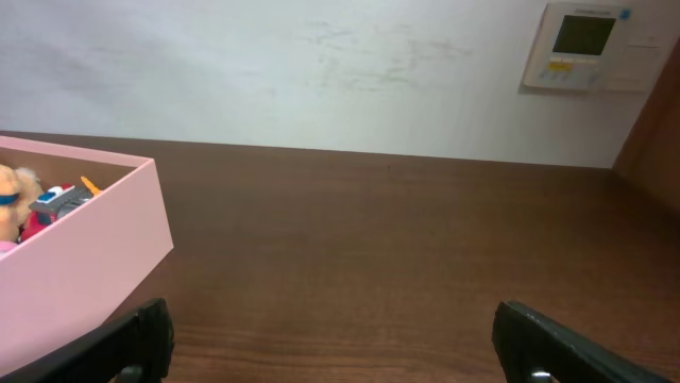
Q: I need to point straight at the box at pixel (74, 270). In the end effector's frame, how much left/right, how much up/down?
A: Move 18.8 centimeters left and 8.2 centimeters down.
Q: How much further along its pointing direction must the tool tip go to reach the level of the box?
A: About 12.5 centimeters, forward only.
